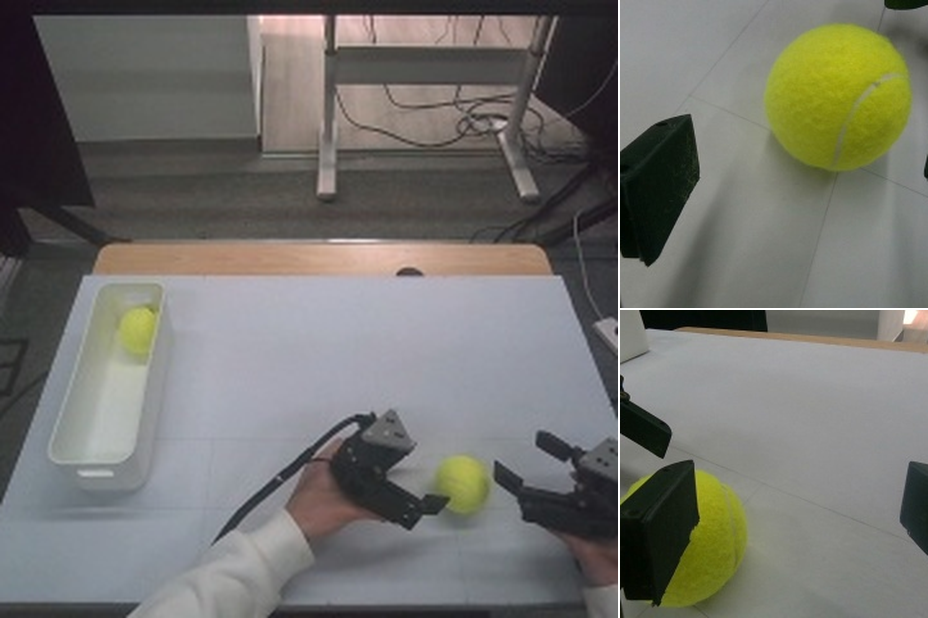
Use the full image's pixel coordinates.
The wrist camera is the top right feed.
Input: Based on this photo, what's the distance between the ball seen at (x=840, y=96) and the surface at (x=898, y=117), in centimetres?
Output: 2.7 centimetres
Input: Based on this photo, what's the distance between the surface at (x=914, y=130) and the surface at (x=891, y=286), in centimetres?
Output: 10.2 centimetres
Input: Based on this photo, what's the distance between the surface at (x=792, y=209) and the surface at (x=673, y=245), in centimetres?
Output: 5.4 centimetres
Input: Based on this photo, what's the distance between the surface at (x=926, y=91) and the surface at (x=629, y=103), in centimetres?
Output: 19.8 centimetres
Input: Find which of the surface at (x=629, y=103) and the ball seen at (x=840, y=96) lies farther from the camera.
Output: the surface at (x=629, y=103)
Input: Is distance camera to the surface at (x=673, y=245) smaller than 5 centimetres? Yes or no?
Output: no
